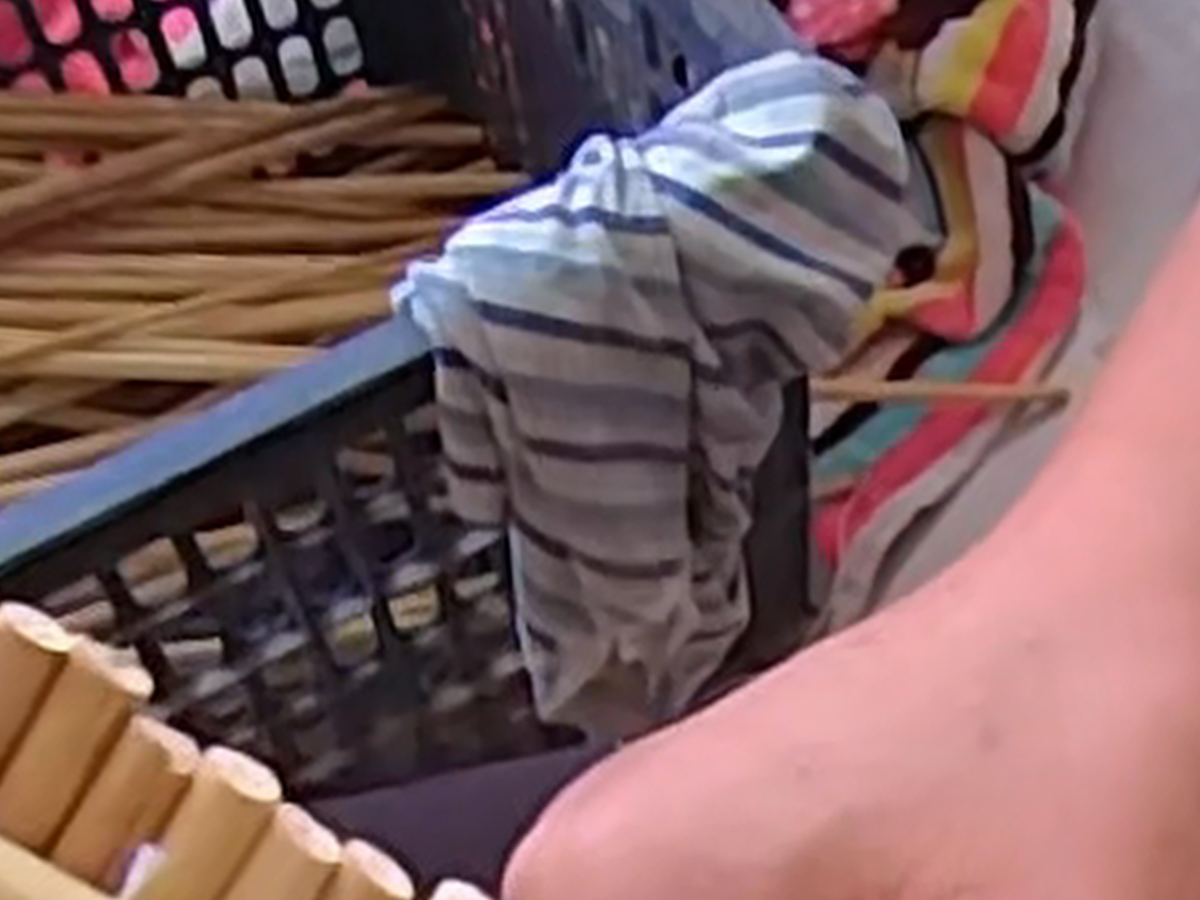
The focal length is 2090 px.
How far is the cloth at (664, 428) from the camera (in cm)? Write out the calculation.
Edge pixels: (443, 475), (940, 233)
True span ≈ 15.4 cm
Apparent span = √((940 − 443)² + (475 − 233)²) = 553 px
Distance = focal length × true span ÷ apparent span = 2090 × 15.4 ÷ 553 = 58.2 cm
